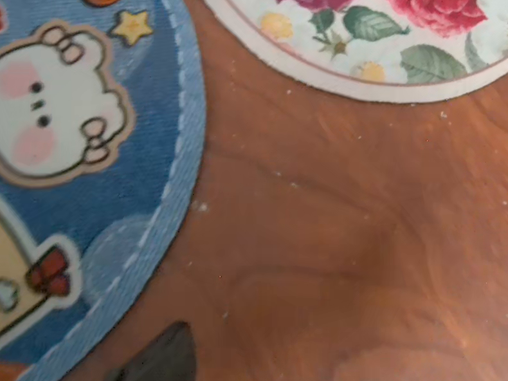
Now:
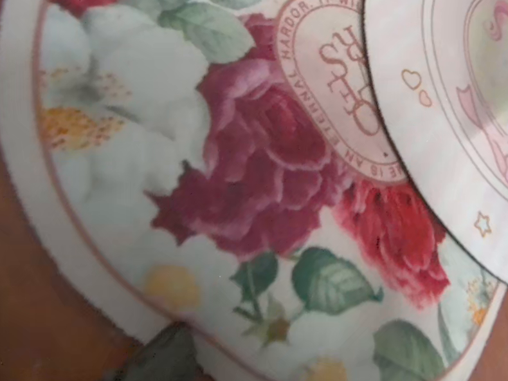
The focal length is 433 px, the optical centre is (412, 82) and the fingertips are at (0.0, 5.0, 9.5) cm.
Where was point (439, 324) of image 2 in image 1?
[466, 46]
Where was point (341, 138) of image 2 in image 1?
out of view
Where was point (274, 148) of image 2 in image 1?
out of view
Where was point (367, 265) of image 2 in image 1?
[397, 13]
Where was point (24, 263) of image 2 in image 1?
[203, 12]
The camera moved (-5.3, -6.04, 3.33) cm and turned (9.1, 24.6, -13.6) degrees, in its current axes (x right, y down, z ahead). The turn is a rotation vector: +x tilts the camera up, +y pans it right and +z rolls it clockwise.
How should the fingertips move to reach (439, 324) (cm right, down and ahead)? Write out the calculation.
Match in image 1: (466, 46)
Lens distortion: small, but non-square pixels can throw off triangulation
Estimated depth: about 14.0 cm
Right of the camera: about 0.9 cm
Down from the camera: about 7.3 cm
Offset = (right, down, depth) - fingertips = (0.9, 7.3, 14.0) - (0.0, 5.0, 9.5) = (0.9, 2.3, 4.5) cm
Would closing now pinch that exact spot? no
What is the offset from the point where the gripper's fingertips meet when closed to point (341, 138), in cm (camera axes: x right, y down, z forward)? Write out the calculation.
Match in image 1: out of view, so can't triangulate
Estimated depth: about 14.0 cm
Right of the camera = (x - centre x) * depth / focal length = (341 - 412) * 14.0 / 433 = -2.3 cm
Down from the camera = (y - centre y) * depth / focal length = (138 - 82) * 14.0 / 433 = 1.8 cm
Offset = (right, down, depth) - fingertips = (-2.3, 1.8, 14.0) - (0.0, 5.0, 9.5) = (-2.3, -3.2, 4.5) cm
Would closing now pinch that exact spot? no
